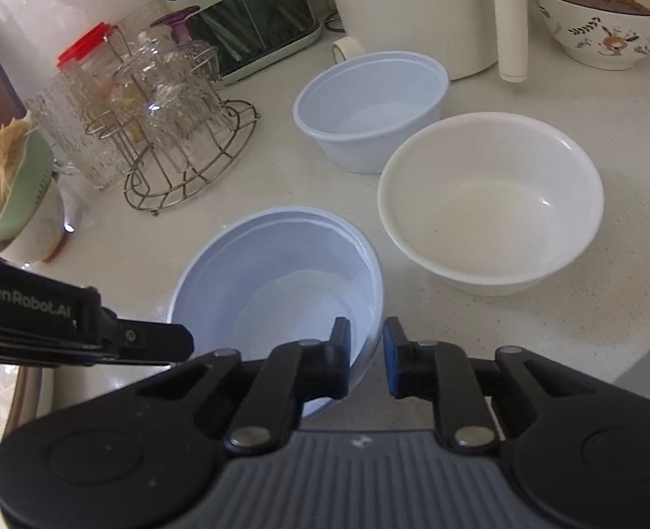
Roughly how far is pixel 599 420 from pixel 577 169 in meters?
0.17

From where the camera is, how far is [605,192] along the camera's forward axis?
0.647 feet

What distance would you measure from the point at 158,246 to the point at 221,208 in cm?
6.7

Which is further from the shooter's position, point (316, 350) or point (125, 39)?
point (125, 39)

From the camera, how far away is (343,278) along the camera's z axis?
0.19 metres

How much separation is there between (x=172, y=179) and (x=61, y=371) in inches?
8.60

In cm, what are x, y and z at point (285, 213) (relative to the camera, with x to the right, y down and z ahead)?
(-2.0, -2.5, 18.8)

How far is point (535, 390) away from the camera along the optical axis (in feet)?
0.21

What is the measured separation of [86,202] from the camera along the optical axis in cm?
42.0

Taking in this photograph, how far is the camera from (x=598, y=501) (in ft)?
0.11

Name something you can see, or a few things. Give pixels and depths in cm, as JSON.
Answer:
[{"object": "pale blue plastic bowl", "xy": [280, 287], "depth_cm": 20.6}, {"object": "white appliance", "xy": [409, 3], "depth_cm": 24.5}, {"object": "chopstick holder", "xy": [244, 18], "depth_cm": 39.1}, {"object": "filled patterned bowl", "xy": [605, 29], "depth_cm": 20.5}, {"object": "white bowl", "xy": [492, 204], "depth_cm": 22.3}]

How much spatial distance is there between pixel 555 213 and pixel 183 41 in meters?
0.39

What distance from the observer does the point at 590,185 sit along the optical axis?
0.16 metres

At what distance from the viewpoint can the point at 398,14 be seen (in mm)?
258

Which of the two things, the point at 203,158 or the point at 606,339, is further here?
the point at 203,158

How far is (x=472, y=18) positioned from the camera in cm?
25.1

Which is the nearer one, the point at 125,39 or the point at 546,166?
the point at 546,166

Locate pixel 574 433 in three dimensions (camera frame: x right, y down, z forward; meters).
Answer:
(0.041, 0.030, 0.050)
